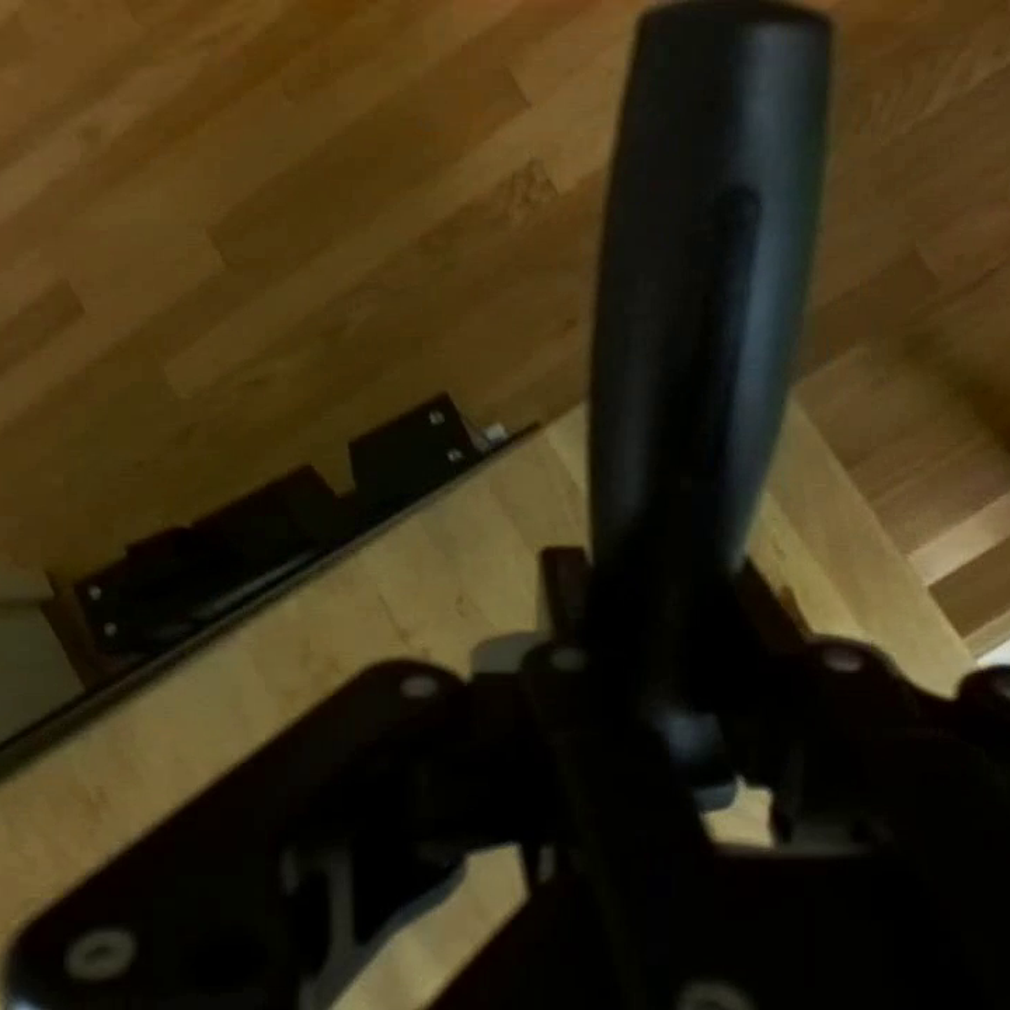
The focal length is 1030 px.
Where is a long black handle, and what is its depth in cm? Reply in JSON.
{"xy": [721, 121], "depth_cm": 11.3}
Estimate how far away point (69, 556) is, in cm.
135.6
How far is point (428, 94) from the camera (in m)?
1.307
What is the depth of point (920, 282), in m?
1.176
